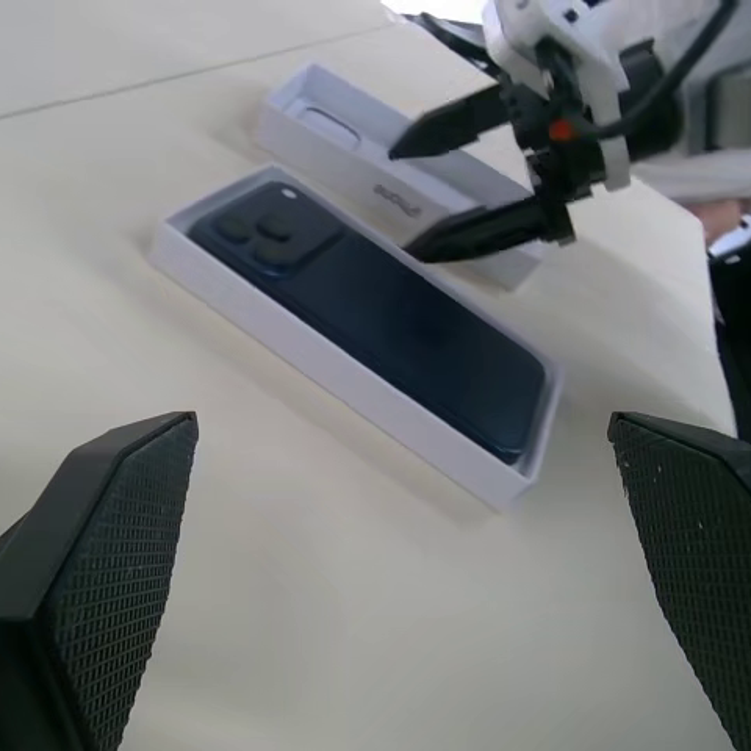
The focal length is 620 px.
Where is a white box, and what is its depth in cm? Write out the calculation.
Position in the image: (318, 354)
Edge pixels: (198, 204), (543, 450)
Size in the image = √((543 - 198)² + (450 - 204)²) = 424 px
Physical size ≈ 16.6 cm
Depth = focal length × physical size / size in the image = 620 × 16.6 / 424 = 24.3 cm
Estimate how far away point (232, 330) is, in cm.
23.9
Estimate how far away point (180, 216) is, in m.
0.233
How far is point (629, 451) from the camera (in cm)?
9.9
